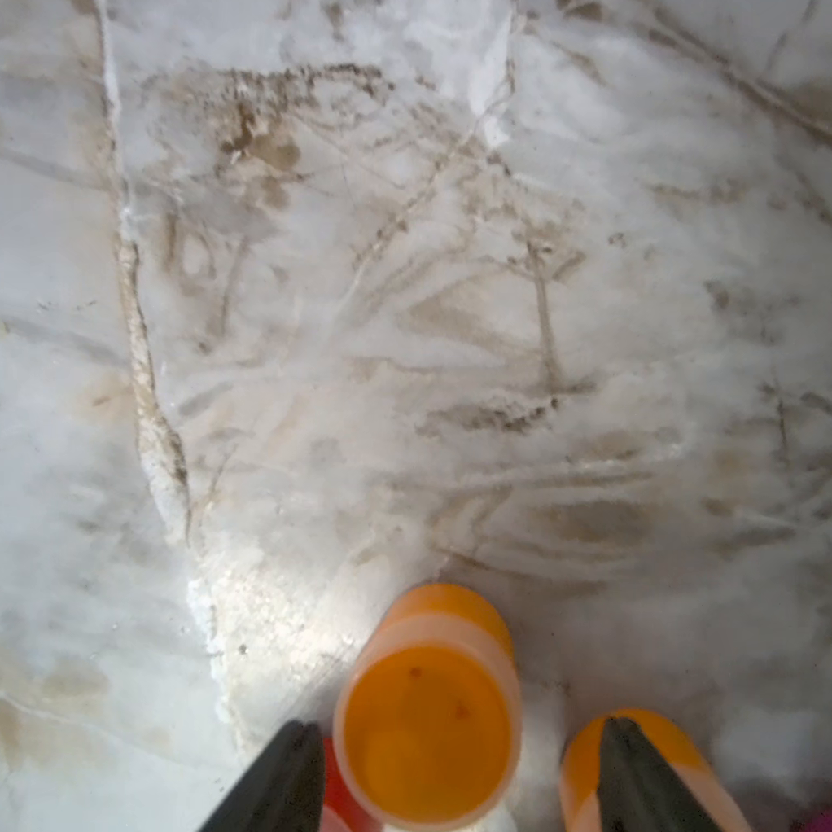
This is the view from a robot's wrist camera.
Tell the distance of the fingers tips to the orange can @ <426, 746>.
Estimated at 0.3 in.
